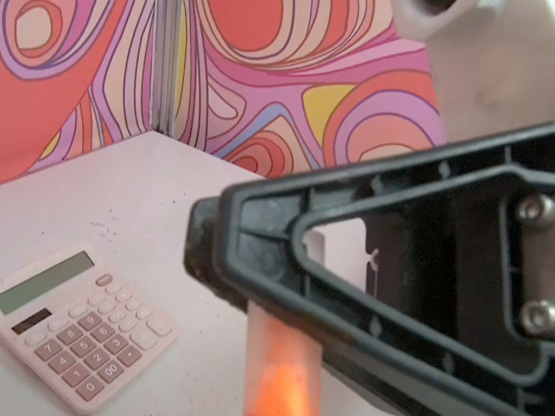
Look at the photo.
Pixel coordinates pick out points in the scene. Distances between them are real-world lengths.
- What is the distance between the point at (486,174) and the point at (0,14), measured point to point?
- 66.3 cm
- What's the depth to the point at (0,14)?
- 56.9 cm
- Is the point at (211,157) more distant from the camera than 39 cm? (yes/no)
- Yes
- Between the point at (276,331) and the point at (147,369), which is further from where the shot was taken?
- The point at (147,369)
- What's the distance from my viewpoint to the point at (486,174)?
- 9.3 cm
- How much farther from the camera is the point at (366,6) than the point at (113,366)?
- 31.1 cm
